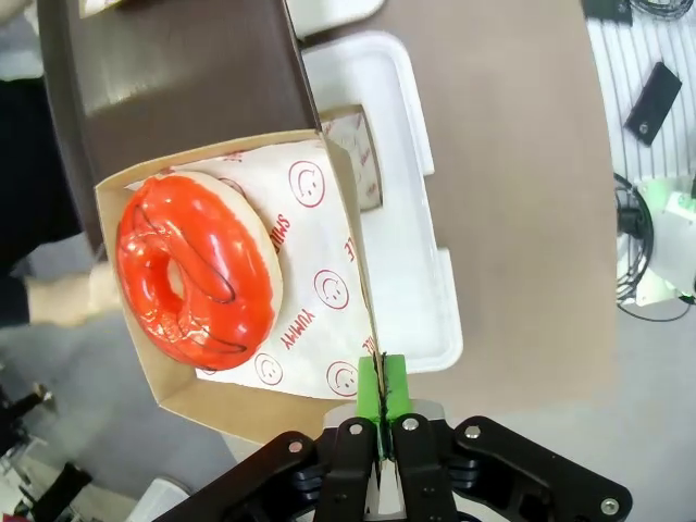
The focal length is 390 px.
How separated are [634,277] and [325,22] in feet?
2.10

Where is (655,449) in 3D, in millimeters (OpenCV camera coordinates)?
(1603, 953, 1427)

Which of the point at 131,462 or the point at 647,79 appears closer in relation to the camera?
the point at 647,79

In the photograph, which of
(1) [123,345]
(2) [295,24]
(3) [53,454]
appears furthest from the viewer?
(3) [53,454]

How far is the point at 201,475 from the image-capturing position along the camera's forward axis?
2.37 m

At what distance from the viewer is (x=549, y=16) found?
375mm

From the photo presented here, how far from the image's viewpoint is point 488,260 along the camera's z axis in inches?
20.14

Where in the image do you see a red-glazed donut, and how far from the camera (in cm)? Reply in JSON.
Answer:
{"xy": [197, 283], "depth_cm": 14.3}

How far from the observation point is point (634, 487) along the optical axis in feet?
5.15

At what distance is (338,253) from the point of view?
0.491 feet

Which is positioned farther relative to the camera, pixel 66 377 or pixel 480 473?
pixel 66 377

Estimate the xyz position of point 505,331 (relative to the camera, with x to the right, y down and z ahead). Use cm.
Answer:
(23.3, 9.6, 54.5)

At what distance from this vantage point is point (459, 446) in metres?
0.09

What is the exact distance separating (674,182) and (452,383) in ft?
1.76

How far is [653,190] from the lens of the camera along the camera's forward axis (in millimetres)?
527

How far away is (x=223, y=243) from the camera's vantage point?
0.14 m

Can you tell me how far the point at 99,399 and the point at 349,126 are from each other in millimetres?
2860

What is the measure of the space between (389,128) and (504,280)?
0.838ft

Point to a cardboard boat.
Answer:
(218,401)
